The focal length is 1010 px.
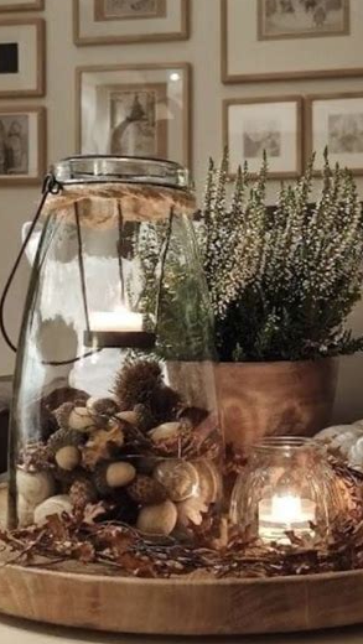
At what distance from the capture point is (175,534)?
718 mm

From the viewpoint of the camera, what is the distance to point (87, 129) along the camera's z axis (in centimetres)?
304

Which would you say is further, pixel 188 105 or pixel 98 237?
pixel 188 105

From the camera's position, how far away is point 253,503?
74cm

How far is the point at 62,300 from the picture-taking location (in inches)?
30.1

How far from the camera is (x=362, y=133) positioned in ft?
9.21

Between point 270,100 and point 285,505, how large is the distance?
2.28 m

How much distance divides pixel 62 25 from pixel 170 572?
2640 mm

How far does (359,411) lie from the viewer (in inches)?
64.8

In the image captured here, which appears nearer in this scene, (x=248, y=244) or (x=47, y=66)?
(x=248, y=244)

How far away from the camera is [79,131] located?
3050 mm

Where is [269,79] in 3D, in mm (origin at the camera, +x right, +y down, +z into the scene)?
(251, -691, 2870)

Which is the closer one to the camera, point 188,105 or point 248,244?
point 248,244

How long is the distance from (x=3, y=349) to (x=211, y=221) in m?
2.22

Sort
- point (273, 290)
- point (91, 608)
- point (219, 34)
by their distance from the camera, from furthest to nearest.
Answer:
point (219, 34) > point (273, 290) > point (91, 608)

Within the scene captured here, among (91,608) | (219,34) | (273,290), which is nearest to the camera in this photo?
(91,608)

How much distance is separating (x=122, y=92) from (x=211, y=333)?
2.31 m

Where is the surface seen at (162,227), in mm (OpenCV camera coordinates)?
(-15, -74, 793)

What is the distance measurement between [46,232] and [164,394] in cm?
16

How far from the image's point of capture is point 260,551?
670mm

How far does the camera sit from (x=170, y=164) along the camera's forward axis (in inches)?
30.6

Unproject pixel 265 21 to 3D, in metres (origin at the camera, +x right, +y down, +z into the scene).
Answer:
(0.24, -0.86, 2.88)

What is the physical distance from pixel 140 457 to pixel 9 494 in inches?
5.1
